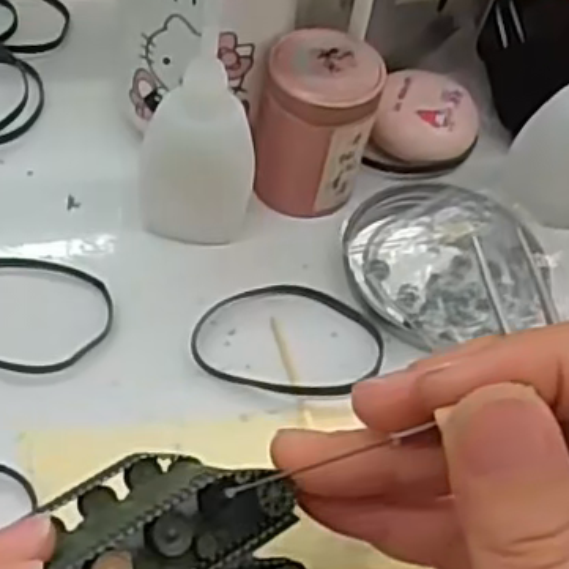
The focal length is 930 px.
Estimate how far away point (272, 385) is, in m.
0.343
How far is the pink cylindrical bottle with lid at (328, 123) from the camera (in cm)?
37.5
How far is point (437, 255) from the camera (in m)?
0.362
